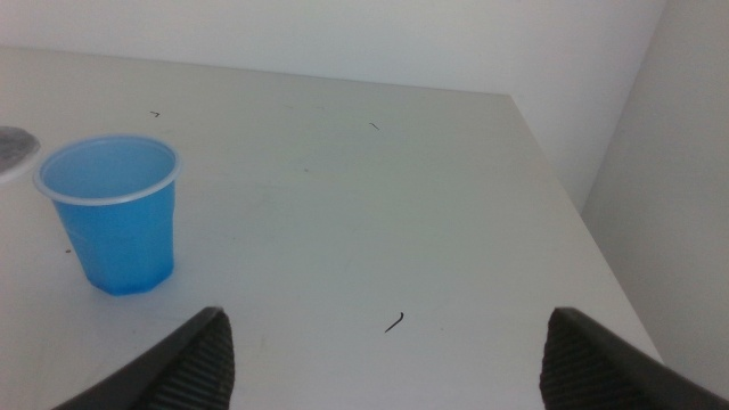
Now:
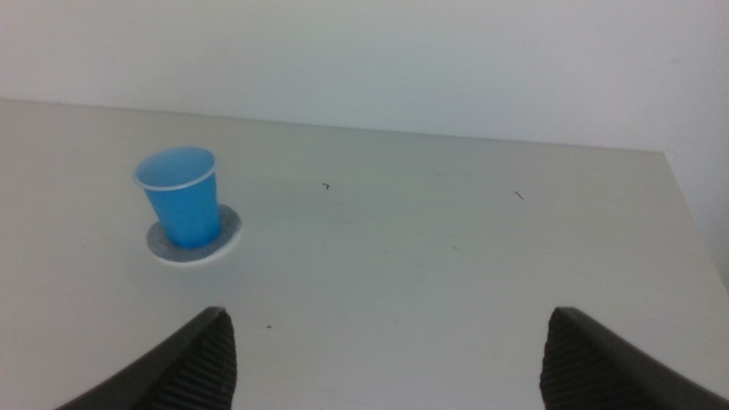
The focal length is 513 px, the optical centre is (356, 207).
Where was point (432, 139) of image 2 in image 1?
[279, 76]
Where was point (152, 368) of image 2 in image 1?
on the gripper
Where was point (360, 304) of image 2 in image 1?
[188, 221]
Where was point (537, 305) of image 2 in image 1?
[384, 213]
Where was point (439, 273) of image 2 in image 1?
[282, 190]
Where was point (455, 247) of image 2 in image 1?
[300, 167]
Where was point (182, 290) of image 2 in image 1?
out of view
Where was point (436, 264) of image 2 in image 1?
[280, 182]
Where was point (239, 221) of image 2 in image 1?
[39, 144]
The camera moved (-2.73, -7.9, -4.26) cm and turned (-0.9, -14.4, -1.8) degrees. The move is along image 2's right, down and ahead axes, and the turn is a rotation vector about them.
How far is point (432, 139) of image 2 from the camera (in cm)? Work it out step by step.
Same point in image 1: (279, 76)
Lens distortion: small
With the camera's turn undone = (279, 76) rotated by (0.9, 14.4, 1.8) degrees = (413, 68)
Parallax in y = 68 - 139 = -71 px
Pixels from centre = 68 - 207 = -139 px
Depth = (focal length * move down - pixels from centre * move ahead) / parallax = (513 * (-7.9) - (-139) * (-4.26)) / (-71) = (-4052.7 - 592.14) / (-71) = -4644.84 / (-71) = 65.4 cm
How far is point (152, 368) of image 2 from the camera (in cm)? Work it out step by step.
Same point in image 1: it moves with the camera, so can't triangulate
Estimated depth ≈ 8.7 cm
